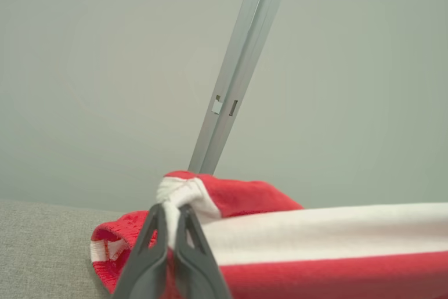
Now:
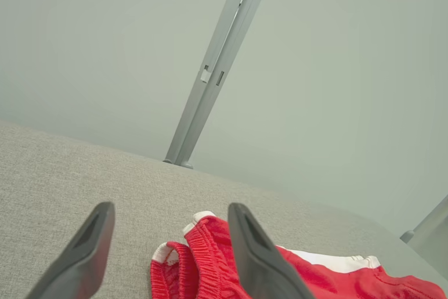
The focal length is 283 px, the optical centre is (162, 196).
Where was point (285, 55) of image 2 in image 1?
[304, 75]
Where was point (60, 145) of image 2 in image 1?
[58, 227]
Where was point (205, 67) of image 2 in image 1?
[217, 98]
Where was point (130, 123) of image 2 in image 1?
[136, 167]
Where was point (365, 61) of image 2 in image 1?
[389, 73]
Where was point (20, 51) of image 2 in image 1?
[1, 99]
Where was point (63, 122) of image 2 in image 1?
[58, 174]
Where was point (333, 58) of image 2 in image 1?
[355, 73]
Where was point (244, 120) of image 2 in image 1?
[263, 150]
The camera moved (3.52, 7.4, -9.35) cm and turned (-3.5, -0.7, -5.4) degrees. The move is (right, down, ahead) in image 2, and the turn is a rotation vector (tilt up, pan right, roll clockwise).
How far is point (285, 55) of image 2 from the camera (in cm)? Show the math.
Same point in image 1: (304, 75)
Lens distortion: small
With the camera's turn undone = (304, 75) rotated by (3.5, 0.7, 5.4) degrees = (324, 68)
Parallax in x = 324 − 285 = 39 px
Pixels from centre = 324 − 162 = 162 px
Depth = (focal length × move right − pixels from centre × move ahead) / parallax = (283 × 3.52 − 162 × (-9.35)) / 39 = (996.16 − (-1514.7)) / 39 = 2510.86 / 39 = 64.4 cm
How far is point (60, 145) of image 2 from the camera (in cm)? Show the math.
Same point in image 1: (58, 227)
Lens distortion: small
With the camera's turn undone = (58, 227) rotated by (3.5, 0.7, 5.4) degrees = (61, 200)
Parallax in y = 200 − 145 = 55 px
Pixels from centre = 200 − 196 = 4 px
Depth = (focal length × move down − pixels from centre × move ahead) / parallax = (283 × 7.4 − 4 × (-9.35)) / 55 = (2094.2 − (-37.4)) / 55 = 2131.6 / 55 = 38.8 cm
